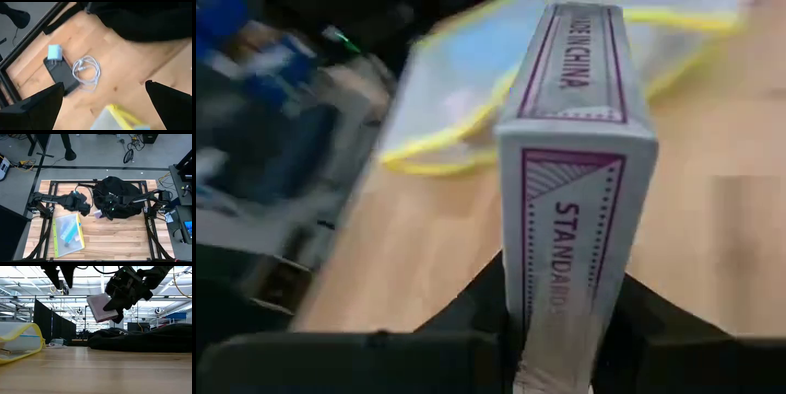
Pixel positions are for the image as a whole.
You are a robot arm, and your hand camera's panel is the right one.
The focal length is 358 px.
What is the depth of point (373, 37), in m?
0.62
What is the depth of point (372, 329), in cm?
29.4
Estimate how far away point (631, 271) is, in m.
0.21
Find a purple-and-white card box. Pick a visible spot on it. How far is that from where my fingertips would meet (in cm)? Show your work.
Where the fingertips would meet: pixel (546, 258), depth ≈ 10.9 cm
Purple-and-white card box: pixel (572, 180), depth ≈ 4.8 cm
Ahead = object depth − fingertip depth = 4.8 − 10.9 = -6.1 cm
Right of the fingertips ≈ -0.2 cm
Down from the fingertips ≈ -2.1 cm
Total distance = √(ahead² + right² + down²) = √((-6.1)² + (-0.2)² + (-2.1)²) = 6.5 cm
